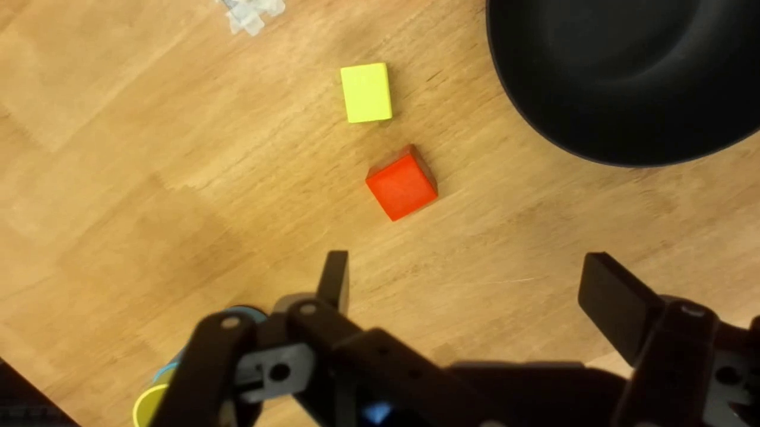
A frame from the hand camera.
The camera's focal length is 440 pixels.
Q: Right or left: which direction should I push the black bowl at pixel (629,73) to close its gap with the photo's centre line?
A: Left.
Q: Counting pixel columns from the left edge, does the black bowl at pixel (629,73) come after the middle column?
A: Yes.
